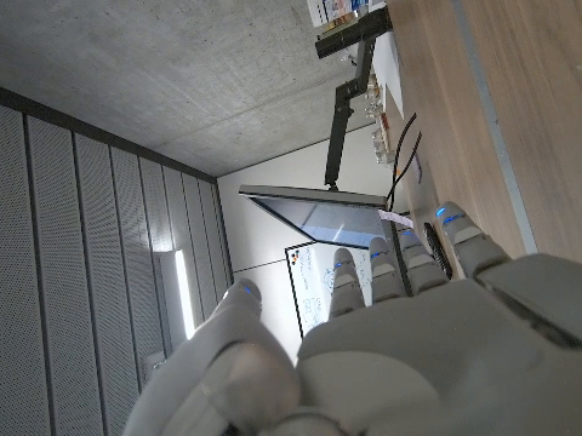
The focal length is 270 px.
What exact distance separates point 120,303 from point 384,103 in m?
1.647

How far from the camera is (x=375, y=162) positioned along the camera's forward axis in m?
2.201

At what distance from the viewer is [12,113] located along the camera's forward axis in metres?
1.320

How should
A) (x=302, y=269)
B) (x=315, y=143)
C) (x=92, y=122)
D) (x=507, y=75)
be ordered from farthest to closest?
1. (x=315, y=143)
2. (x=302, y=269)
3. (x=92, y=122)
4. (x=507, y=75)

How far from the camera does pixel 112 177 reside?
1.683 m

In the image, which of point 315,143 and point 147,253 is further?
point 315,143

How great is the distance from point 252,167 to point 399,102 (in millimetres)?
1894

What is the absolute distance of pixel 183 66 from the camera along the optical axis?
1368 millimetres

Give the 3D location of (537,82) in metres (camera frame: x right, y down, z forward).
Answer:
(0.162, -0.081, 0.166)

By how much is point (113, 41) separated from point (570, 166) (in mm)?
1509

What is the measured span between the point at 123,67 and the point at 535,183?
158.3 cm

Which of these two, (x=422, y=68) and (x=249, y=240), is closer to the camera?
(x=422, y=68)

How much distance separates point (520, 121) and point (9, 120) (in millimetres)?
1803

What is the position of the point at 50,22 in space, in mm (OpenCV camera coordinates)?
(-863, -648, 1089)

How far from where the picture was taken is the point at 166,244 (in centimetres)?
193.3

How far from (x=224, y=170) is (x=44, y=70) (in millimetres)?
1383

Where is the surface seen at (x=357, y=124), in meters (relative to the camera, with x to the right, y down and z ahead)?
(0.553, -0.709, 2.210)

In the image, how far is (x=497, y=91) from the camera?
0.705 ft

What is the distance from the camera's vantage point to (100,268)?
1.469 metres

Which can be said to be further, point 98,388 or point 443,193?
point 98,388

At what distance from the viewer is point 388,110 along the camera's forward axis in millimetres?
1115

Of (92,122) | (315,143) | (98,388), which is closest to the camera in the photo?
(98,388)

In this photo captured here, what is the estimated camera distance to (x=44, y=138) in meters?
1.410
